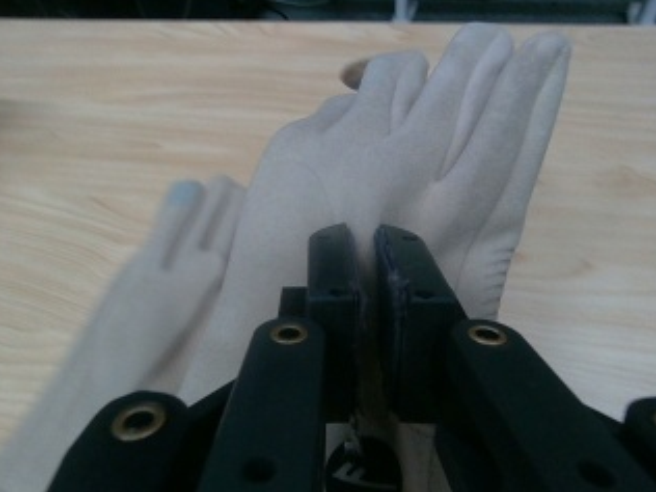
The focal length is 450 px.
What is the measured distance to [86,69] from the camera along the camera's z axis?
41.5cm

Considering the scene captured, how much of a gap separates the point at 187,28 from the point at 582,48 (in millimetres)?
357

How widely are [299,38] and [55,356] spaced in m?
0.326

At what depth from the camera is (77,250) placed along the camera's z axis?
27.4 cm

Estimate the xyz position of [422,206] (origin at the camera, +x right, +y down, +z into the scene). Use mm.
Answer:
(29, -12, 139)

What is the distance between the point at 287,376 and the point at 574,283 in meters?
0.209

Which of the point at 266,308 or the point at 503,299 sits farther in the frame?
the point at 503,299

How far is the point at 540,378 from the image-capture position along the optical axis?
0.203 ft

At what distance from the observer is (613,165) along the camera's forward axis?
10.81 inches

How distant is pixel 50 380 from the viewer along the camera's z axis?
8.69 inches

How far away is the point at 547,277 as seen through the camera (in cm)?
23.1

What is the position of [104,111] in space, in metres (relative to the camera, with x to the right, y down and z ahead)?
(-0.185, -0.112, 0.367)

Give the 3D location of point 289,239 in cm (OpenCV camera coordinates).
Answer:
(-1.3, -0.2, 15.0)

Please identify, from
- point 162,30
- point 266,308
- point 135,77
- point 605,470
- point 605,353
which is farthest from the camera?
point 162,30

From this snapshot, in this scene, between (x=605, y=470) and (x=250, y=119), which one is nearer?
(x=605, y=470)

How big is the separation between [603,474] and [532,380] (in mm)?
16

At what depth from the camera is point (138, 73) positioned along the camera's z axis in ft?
1.313

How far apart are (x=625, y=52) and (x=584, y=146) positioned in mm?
121

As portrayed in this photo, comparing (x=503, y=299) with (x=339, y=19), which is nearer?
(x=503, y=299)

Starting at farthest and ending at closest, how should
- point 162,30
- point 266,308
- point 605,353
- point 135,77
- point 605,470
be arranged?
point 162,30, point 135,77, point 605,353, point 266,308, point 605,470

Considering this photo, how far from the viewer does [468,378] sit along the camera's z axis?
2.52 inches

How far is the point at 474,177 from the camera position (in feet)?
0.444

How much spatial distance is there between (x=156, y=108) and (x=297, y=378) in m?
0.354
